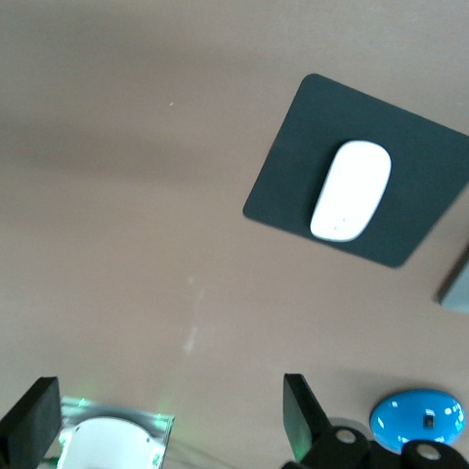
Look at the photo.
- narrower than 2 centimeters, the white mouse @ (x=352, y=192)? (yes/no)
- no
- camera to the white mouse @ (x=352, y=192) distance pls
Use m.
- approx. 0.381 meters
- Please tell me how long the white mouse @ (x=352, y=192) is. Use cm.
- approx. 11.0 centimeters
